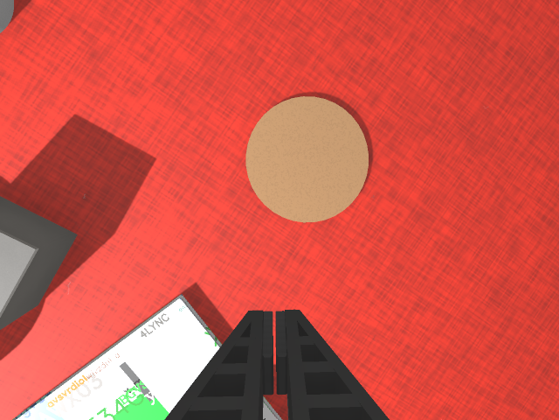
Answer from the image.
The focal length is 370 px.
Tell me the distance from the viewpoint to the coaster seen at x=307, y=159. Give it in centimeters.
26.3 cm
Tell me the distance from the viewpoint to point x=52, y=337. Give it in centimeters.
25.3 cm
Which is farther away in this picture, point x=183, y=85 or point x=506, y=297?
Point x=506, y=297
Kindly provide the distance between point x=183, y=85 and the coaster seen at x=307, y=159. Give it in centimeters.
9.7 cm
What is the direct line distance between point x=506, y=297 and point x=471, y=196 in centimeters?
8.7 cm
